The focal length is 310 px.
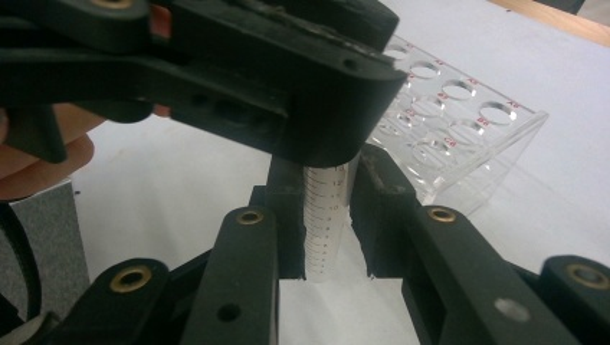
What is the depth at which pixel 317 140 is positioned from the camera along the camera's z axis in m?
0.07

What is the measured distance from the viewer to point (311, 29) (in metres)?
0.08

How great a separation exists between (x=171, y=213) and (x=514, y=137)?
19.9cm

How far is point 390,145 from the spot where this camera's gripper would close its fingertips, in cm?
4.8

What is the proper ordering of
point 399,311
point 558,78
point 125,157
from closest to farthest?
point 399,311 → point 125,157 → point 558,78

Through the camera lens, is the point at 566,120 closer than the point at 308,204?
No

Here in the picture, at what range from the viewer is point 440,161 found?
0.446ft

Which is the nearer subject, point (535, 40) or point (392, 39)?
point (392, 39)

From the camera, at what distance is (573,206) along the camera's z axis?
20.1cm

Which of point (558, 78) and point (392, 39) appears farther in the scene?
point (558, 78)

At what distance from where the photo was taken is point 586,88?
279 millimetres

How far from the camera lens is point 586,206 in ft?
0.66

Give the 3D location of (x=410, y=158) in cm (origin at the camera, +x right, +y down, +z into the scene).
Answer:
(4.7, -0.6, 13.9)

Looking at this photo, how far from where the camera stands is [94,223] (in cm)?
20.2

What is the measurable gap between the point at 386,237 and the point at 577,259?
0.04m

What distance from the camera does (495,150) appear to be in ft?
0.46

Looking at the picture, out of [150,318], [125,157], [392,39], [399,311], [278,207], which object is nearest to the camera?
[150,318]

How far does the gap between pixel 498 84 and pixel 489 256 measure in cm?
28.6

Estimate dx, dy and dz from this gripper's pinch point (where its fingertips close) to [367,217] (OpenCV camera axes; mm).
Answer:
(8, 6, -28)

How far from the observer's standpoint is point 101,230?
0.651 ft

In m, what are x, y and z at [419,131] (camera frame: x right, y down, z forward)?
(0.055, -0.020, 0.149)

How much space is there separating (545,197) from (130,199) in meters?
0.28

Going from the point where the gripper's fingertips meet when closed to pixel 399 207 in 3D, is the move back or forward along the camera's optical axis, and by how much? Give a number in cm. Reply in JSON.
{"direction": "back", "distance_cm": 3.6}

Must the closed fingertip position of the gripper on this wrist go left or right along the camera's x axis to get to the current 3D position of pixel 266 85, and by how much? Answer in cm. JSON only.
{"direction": "left", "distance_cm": 1.6}

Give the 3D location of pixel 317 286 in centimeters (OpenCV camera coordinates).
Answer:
(0.7, 6.3, 17.3)

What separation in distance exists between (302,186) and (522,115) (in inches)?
5.26

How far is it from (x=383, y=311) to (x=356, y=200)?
0.323 ft
